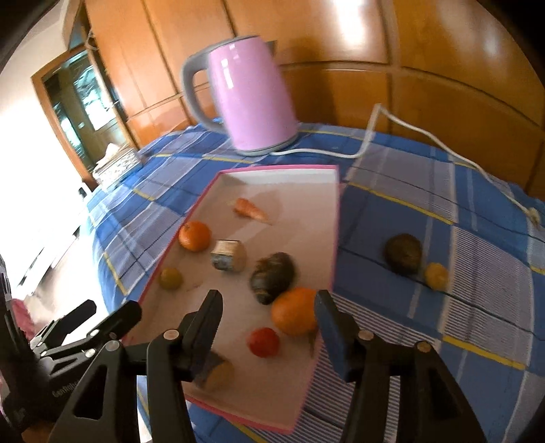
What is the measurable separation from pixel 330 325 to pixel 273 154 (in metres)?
0.349

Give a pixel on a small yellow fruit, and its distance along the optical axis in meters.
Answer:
[437, 275], 0.149 meters

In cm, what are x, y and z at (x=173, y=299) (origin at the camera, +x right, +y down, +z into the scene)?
(-10.8, 7.0, 21.5)

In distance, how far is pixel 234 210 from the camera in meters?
0.274

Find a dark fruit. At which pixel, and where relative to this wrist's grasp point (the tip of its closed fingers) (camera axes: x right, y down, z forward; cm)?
[404, 254], offset (13.0, -2.0, 4.2)

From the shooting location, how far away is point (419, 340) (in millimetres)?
133

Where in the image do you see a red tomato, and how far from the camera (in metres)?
(264, 342), 0.146 metres

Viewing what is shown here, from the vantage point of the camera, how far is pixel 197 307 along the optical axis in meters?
0.202

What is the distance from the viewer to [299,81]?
0.394 meters

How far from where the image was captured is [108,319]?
0.339ft

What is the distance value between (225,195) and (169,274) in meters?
0.156

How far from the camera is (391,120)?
1.106ft

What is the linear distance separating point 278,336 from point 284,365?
1.05 inches

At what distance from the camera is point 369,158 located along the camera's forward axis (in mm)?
307

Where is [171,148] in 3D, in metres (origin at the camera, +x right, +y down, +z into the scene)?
(-0.328, -0.306, 0.616)

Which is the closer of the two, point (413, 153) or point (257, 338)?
point (257, 338)

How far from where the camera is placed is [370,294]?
175mm

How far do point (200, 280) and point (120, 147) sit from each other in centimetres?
65.6

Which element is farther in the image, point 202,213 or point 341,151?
point 341,151

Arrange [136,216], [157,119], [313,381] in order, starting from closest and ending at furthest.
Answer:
1. [313,381]
2. [136,216]
3. [157,119]
